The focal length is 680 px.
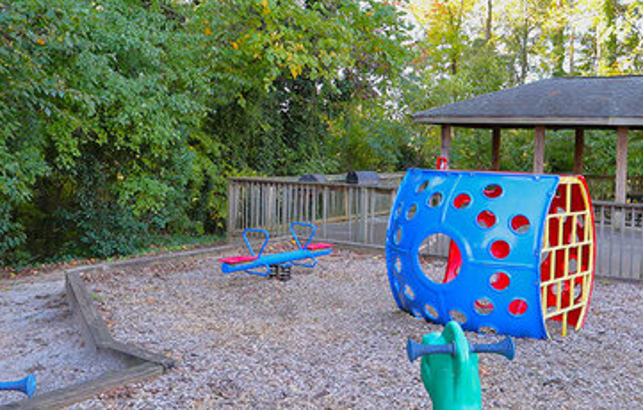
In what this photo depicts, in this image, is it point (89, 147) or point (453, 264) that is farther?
point (89, 147)

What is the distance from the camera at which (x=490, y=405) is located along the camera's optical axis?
499cm

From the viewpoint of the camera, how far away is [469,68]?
30.9 metres

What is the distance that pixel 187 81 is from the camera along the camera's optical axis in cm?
1407

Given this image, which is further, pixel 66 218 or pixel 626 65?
pixel 626 65

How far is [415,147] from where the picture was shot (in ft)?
85.2

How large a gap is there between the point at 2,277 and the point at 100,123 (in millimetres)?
3284

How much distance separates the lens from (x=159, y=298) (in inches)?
328

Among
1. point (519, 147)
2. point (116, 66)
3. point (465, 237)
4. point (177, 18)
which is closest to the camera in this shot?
point (465, 237)

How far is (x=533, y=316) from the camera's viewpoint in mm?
6600

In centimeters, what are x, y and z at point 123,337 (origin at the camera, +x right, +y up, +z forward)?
(-193, -130, 644)

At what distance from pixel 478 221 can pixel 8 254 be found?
9539 millimetres

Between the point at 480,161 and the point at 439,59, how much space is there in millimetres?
11007

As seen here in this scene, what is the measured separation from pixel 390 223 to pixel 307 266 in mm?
3568

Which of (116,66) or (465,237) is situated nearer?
(465,237)

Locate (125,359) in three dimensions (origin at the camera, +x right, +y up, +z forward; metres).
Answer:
(-1.68, -1.32, 5.65)

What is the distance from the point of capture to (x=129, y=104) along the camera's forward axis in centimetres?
1192

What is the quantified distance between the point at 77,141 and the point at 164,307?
17.9 ft

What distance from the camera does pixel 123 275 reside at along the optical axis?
32.6 ft

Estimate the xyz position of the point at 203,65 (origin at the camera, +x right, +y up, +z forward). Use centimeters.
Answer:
(-272, 320, 1562)

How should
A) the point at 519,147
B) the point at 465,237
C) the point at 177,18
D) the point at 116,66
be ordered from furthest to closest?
the point at 519,147 > the point at 177,18 > the point at 116,66 > the point at 465,237

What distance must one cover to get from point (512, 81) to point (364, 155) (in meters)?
11.7

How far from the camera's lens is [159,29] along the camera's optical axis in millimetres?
14135
